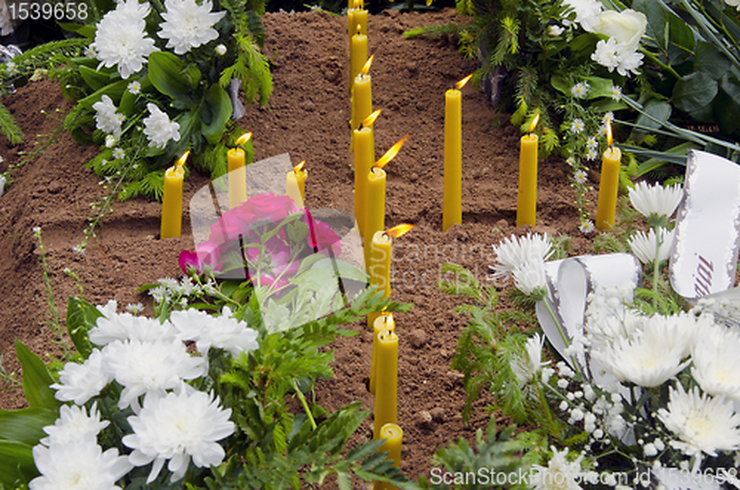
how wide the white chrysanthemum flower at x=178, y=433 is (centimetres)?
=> About 9 cm across.
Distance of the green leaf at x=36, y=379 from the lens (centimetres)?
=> Looks like 88 cm.
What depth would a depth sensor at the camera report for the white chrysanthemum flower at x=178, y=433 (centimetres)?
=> 76 cm, roughly.
